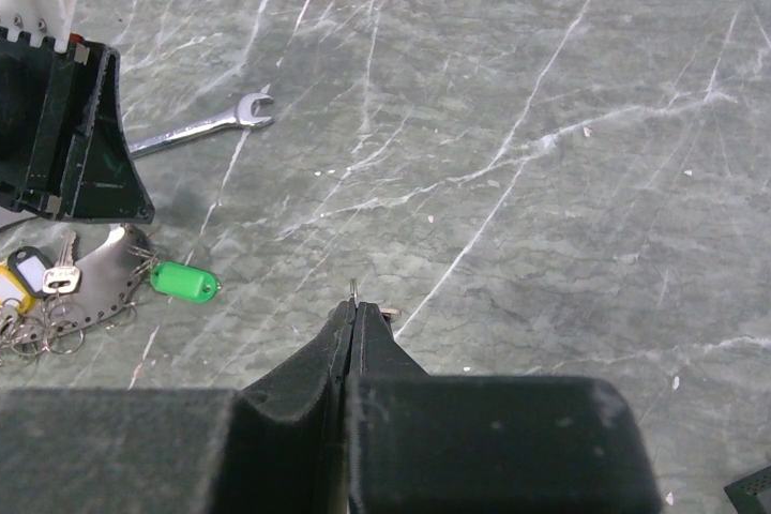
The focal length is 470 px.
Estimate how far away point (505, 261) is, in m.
0.322
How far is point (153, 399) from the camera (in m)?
0.033
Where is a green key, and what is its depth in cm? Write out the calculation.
Position in the image: (178, 281)
Edges: (151, 272), (216, 291)
Span in the image = sqrt((216 - 151)^2 + (291 - 272)^2) = 68 px
Real span: about 4.9 cm
Distance from the camera = focal length * real span / span in the image = 470 * 4.9 / 68 = 33.9 cm
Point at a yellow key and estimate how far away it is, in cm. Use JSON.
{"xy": [1, 288], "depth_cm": 33.3}
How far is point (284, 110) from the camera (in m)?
0.379
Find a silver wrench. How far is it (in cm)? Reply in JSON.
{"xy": [238, 118], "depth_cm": 37.4}
